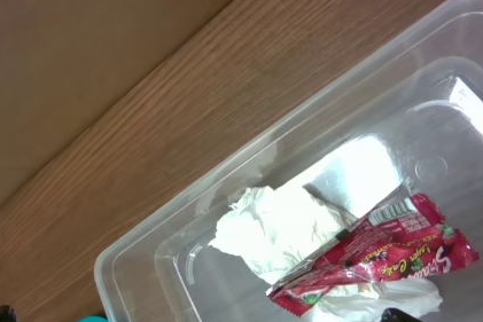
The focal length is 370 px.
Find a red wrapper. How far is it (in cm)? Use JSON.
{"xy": [402, 244], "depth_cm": 24.7}
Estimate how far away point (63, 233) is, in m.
0.47
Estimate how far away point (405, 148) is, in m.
0.29
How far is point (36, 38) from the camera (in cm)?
31.4
